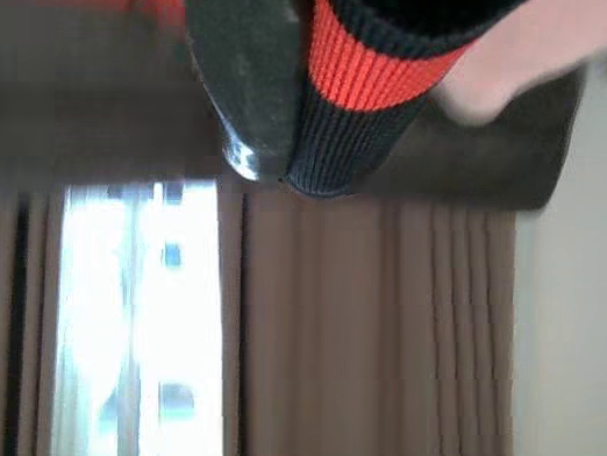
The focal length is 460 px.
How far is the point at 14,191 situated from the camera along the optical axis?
93.6 cm

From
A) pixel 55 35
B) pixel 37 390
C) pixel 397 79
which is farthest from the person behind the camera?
pixel 37 390

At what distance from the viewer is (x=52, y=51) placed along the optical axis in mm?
869

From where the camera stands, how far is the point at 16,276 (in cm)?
105.9

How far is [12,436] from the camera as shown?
104.0 cm

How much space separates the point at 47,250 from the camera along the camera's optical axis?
1.075m

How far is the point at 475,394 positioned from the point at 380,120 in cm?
141.8

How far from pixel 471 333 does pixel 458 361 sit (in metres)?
0.086

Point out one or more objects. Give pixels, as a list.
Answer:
- bright window (138, 327)

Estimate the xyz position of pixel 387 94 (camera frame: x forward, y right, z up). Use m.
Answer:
(0.067, 0.012, 0.019)

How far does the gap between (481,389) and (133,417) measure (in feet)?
3.088

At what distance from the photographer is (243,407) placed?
3.894 feet

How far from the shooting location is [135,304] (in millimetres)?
1190

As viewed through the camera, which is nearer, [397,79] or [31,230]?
[397,79]

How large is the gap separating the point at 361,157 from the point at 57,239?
46.05 inches

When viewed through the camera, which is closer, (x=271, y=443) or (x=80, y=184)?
(x=80, y=184)

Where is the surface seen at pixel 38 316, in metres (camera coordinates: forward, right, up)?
(1.071, -0.627, -0.210)

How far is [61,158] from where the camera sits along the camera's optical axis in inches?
36.77
